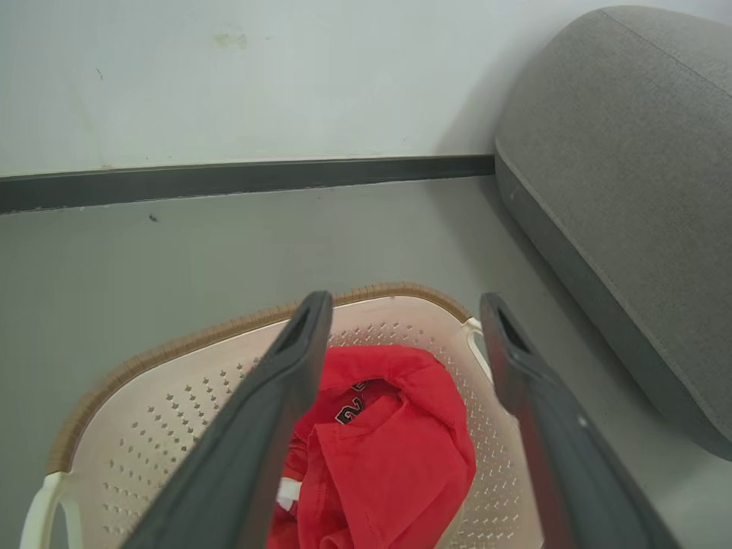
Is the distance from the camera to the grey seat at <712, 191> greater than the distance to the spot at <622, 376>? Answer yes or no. No
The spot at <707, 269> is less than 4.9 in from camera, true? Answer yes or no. No
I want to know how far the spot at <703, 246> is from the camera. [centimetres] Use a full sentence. The depth of the spot at <703, 246> is 31.1 cm.
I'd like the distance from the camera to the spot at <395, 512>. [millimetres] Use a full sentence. Looking through the camera, the spot at <395, 512> is about 225 mm away.
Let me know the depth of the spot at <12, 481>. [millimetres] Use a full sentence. The camera sees the spot at <12, 481> at a depth of 299 mm.
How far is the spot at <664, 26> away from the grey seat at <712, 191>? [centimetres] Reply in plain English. Straight-line distance, the spot at <664, 26> to the grey seat at <712, 191>: 20.1 cm.
